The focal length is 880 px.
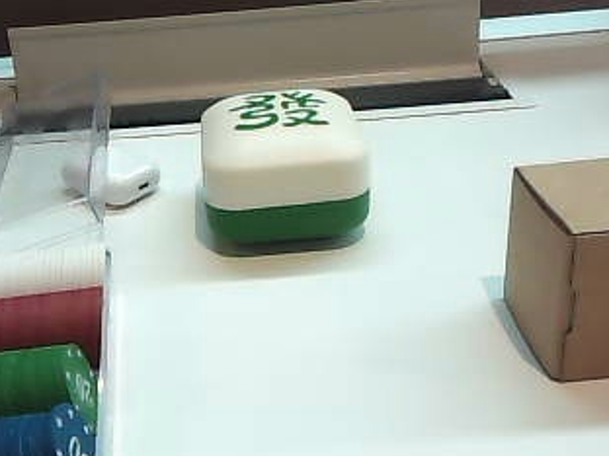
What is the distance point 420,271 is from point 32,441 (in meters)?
0.223

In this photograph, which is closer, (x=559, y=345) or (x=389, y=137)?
(x=559, y=345)

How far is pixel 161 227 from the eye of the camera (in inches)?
19.55

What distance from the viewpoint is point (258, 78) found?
2.301 feet

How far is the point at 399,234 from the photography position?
0.476 metres

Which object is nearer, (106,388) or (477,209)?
(106,388)

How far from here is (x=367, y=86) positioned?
2.236ft

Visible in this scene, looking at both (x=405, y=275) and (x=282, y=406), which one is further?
(x=405, y=275)

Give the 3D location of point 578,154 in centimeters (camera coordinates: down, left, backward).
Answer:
(-4.4, -16.4, -55.4)

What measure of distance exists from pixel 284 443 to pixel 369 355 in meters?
0.065

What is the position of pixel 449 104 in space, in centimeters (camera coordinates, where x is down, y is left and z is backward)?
(-8.7, -10.2, -63.8)

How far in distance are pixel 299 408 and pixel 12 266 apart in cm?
14.0

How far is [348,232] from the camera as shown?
461 mm

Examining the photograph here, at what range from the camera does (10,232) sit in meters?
0.493

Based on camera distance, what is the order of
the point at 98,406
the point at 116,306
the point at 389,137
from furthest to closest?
1. the point at 389,137
2. the point at 116,306
3. the point at 98,406

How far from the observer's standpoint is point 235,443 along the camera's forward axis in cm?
33.7

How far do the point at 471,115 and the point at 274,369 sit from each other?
0.304 metres

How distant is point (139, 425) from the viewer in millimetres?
348

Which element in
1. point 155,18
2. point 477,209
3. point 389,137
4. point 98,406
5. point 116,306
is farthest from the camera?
point 155,18

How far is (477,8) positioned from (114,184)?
33.9 centimetres

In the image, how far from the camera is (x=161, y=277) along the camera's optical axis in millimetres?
447

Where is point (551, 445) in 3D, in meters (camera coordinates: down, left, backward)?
(0.080, -0.090, -0.333)

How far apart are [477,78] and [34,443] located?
494 millimetres
